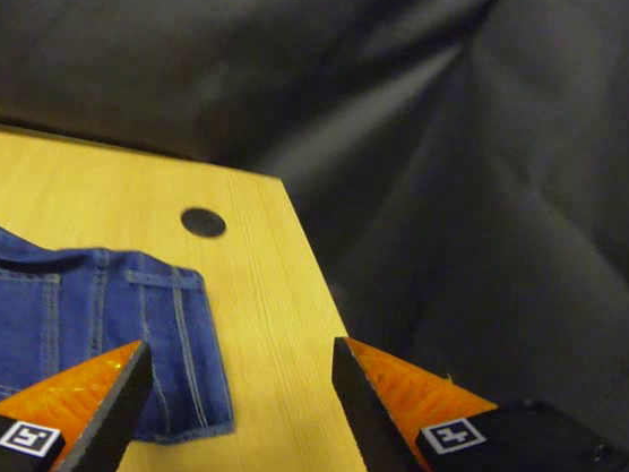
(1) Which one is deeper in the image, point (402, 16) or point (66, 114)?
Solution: point (402, 16)
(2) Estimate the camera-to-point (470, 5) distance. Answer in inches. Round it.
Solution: about 18 inches
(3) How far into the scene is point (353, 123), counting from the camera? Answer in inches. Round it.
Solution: about 22 inches
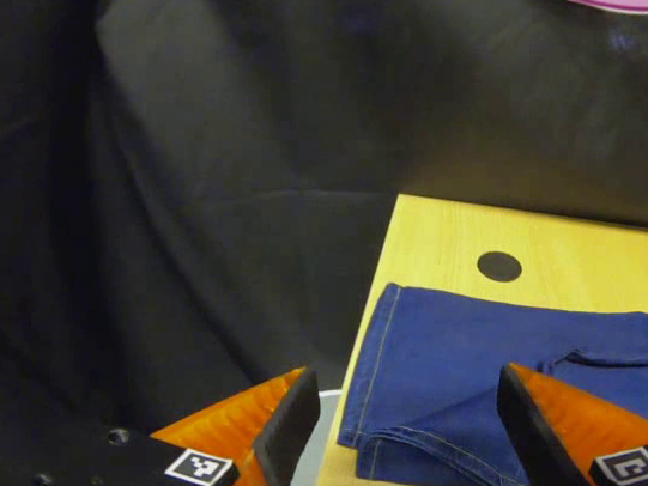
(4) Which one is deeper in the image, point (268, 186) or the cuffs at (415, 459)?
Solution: point (268, 186)
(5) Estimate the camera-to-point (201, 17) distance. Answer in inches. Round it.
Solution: about 14 inches
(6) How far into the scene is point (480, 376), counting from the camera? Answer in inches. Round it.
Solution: about 11 inches
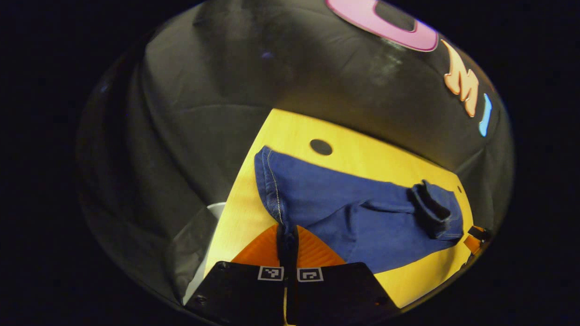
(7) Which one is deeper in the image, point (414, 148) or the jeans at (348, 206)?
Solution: point (414, 148)
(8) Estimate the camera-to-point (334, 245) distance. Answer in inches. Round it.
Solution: about 6 inches
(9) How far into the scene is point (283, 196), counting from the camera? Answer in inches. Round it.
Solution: about 7 inches
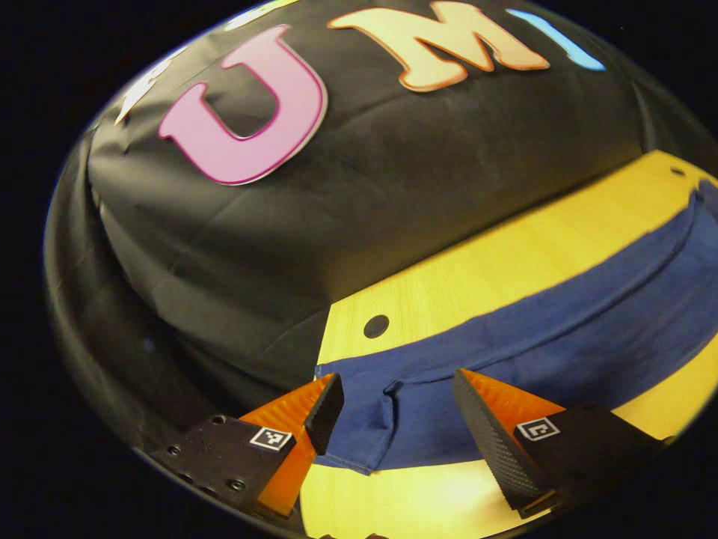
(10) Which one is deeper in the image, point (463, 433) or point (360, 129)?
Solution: point (360, 129)
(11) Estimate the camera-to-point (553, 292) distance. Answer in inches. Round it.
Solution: about 8 inches
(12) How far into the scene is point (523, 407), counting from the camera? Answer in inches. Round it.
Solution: about 3 inches
